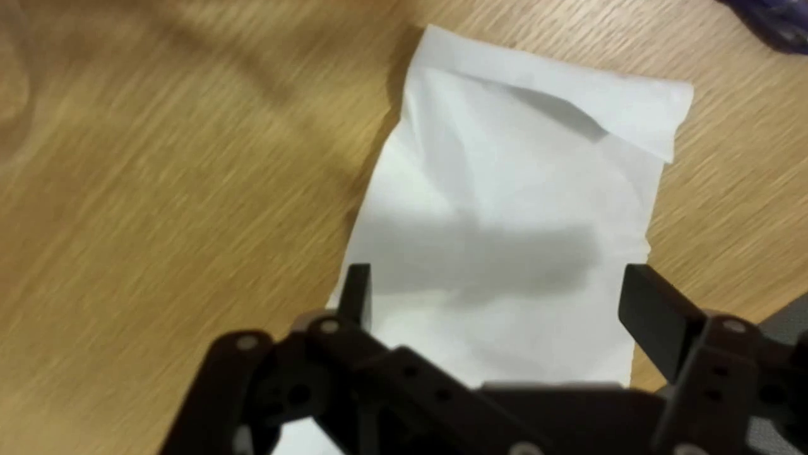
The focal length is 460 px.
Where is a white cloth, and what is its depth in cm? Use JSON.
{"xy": [497, 237], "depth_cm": 17.5}
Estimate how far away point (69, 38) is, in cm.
14.4
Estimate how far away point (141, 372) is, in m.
0.205
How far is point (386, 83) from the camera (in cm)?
15.5
